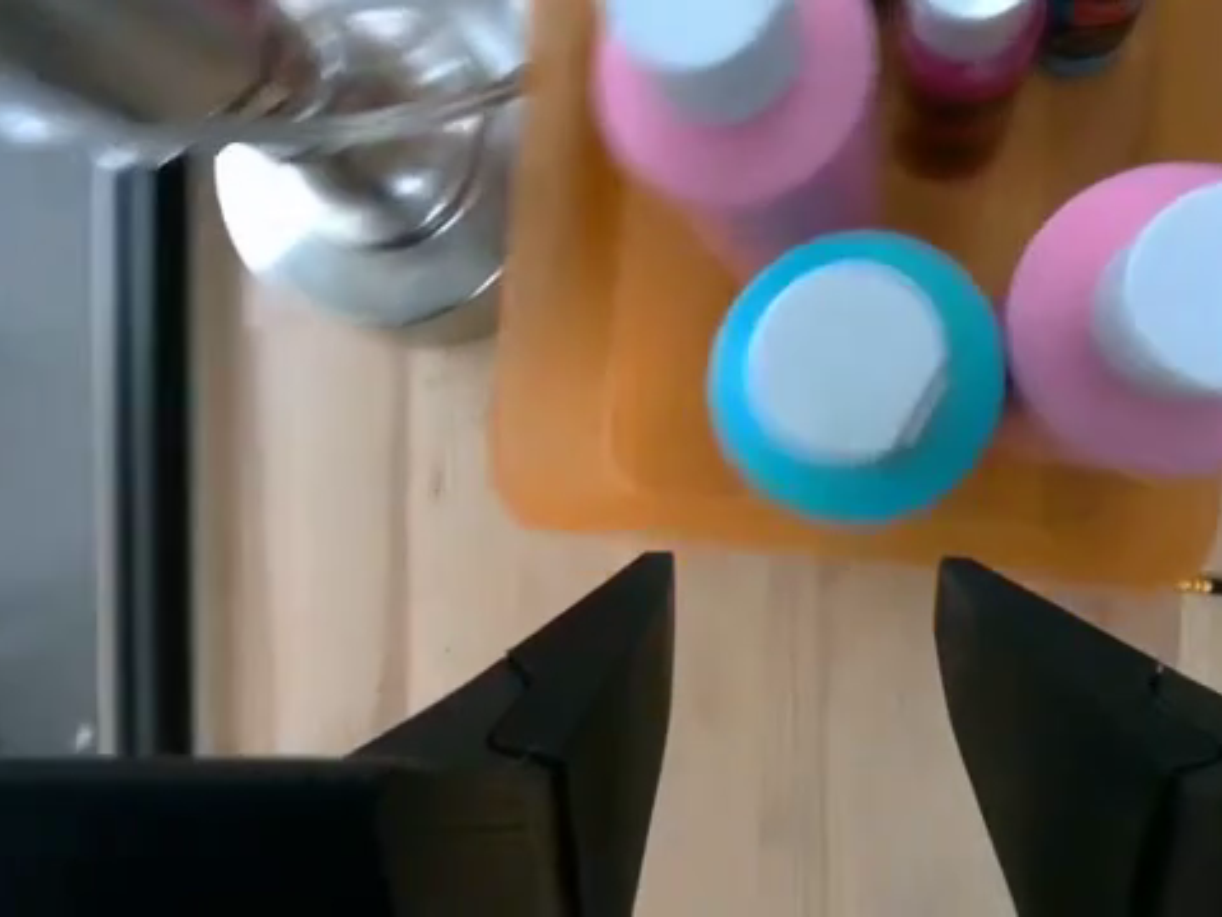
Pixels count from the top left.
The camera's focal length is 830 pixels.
How broad is the small blue bottle at pixel (856,385) in centimetres?
5.0

Now determine: the pink bottle at pixel (1182,296) or the orange tray, which is farther from the camera?
orange tray

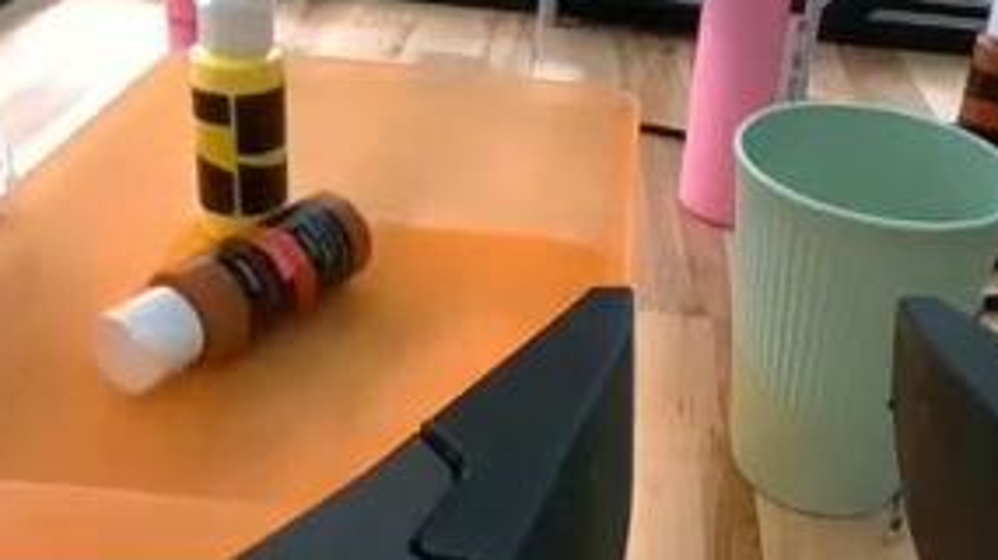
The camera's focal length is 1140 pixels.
How broad is the brown paint bottle at pixel (211,302) in centimetres?
3.3

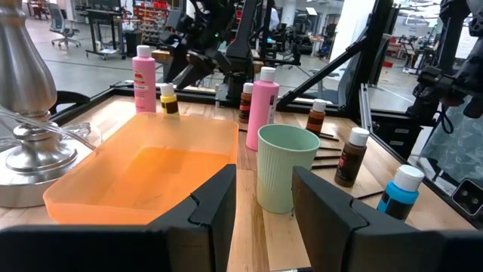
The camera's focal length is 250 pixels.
How broad is the brown bottle at pixel (355,147) in centimetres?
3.7

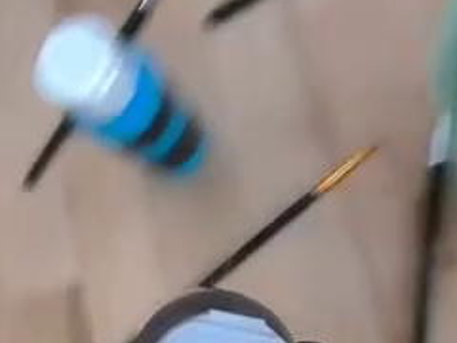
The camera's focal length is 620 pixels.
How broad is the sky-blue bottle in centimetres?
3.2

